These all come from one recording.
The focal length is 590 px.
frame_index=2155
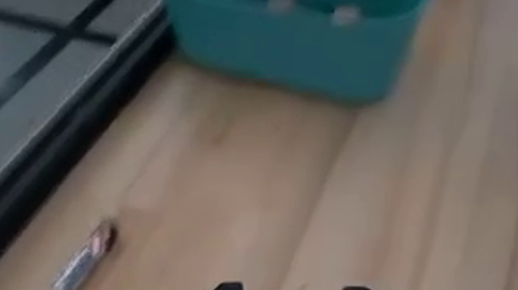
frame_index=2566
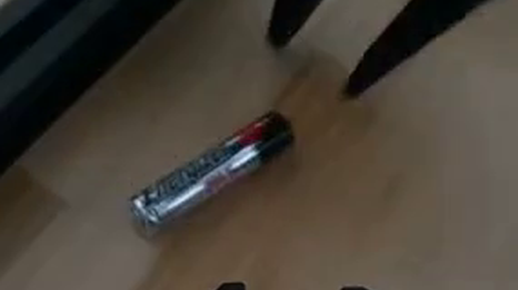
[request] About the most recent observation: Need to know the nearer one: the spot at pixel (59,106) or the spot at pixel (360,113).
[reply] the spot at pixel (59,106)
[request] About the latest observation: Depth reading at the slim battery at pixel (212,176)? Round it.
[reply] roughly 13cm
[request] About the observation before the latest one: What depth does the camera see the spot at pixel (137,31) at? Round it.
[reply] roughly 38cm
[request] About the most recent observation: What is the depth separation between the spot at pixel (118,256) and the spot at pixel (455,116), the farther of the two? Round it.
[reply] roughly 4cm
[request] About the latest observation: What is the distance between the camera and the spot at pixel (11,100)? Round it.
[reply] roughly 12cm
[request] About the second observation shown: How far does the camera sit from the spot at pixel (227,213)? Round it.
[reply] roughly 13cm
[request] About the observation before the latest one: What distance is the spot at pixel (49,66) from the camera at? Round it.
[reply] roughly 183cm
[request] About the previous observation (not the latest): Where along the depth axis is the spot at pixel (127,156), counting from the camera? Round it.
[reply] roughly 32cm
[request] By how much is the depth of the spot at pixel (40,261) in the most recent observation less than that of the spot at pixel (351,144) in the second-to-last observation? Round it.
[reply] 21cm
